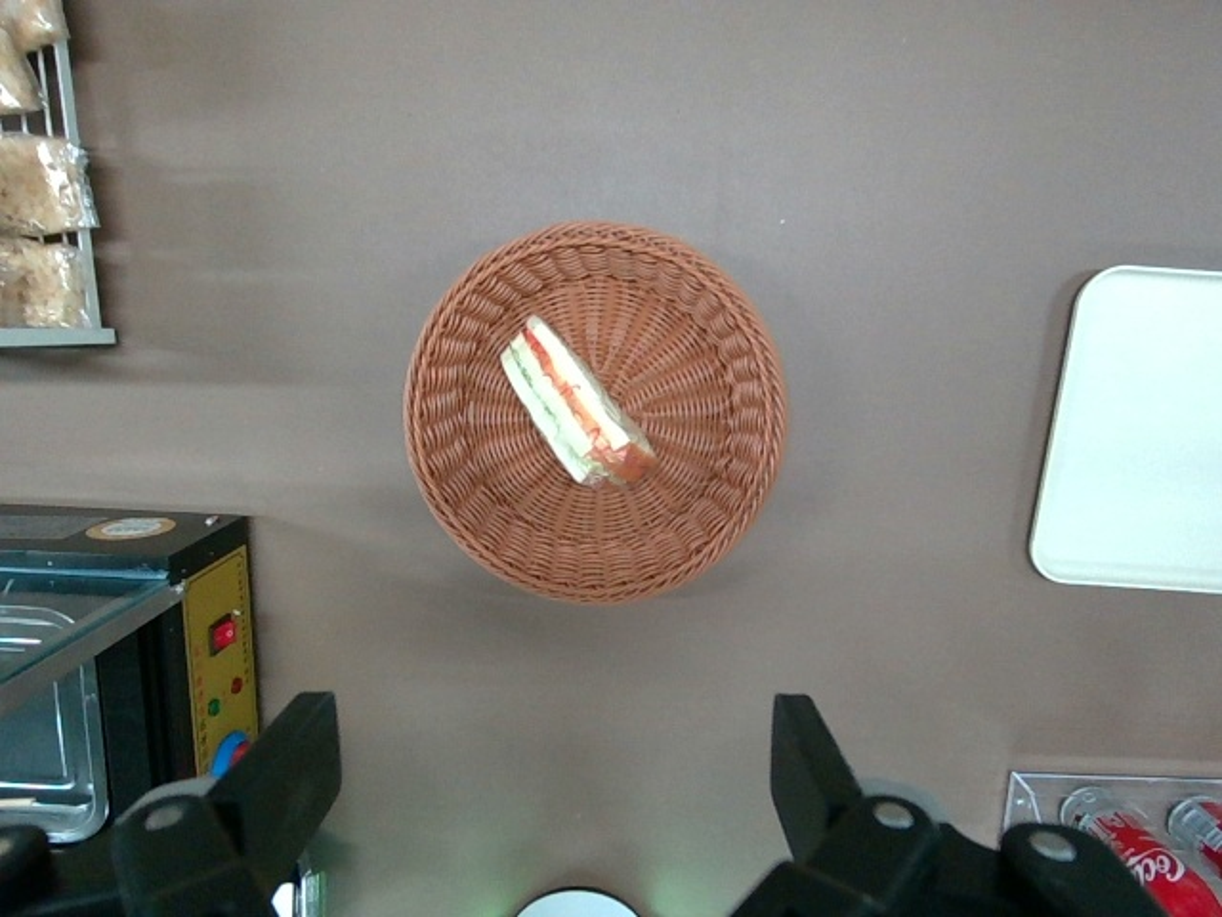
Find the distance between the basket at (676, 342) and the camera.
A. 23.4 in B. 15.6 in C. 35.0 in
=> A.
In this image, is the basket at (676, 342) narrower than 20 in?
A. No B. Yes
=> B.
